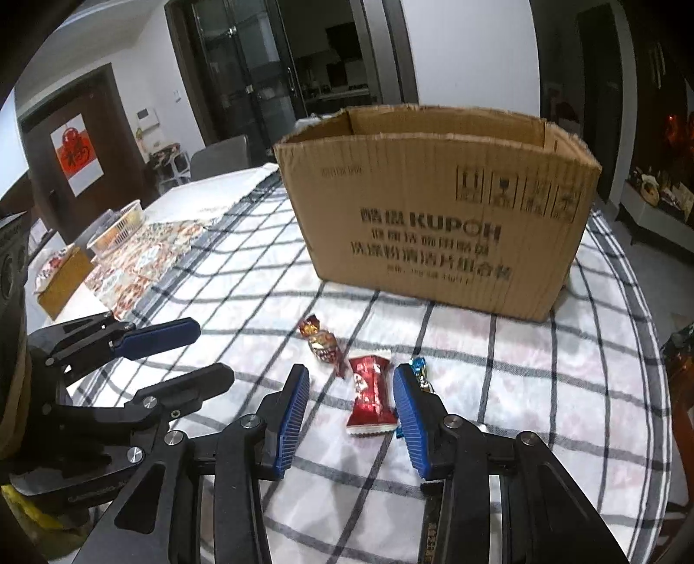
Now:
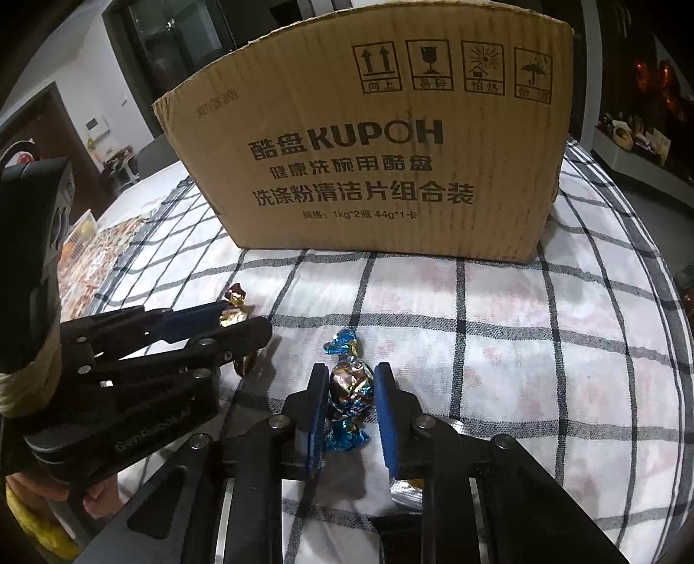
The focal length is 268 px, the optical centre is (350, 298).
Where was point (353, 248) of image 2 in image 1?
[417, 296]
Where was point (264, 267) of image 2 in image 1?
[343, 299]
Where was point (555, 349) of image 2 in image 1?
[552, 385]
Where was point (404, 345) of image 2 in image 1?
[451, 372]
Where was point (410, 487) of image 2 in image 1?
hidden
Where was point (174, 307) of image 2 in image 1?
[252, 319]
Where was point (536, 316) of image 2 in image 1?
[541, 361]
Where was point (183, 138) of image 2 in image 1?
[300, 186]
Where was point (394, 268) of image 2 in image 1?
[447, 316]
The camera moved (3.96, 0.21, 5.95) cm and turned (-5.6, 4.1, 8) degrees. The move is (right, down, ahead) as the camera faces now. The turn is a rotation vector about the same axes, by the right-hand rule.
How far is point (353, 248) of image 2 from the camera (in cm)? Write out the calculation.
Same point in image 1: (417, 296)
Lens distortion: small
With the camera's turn undone = (417, 296) rotated by (5.6, -4.1, -8) degrees = (395, 262)
Disparity in x = 395 - 353 = 42 px
Pixels from centre = 395 - 350 = 45 px
Depth = (focal length * move right - pixels from centre * move ahead) / disparity = (268 * 3.96 - 45 * 5.95) / 42 = (1061.28 - 267.75) / 42 = 793.53 / 42 = 18.9 cm
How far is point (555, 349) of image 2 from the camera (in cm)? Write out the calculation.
Same point in image 1: (552, 385)
Lens distortion: too large to triangulate
Depth: about 11.4 cm
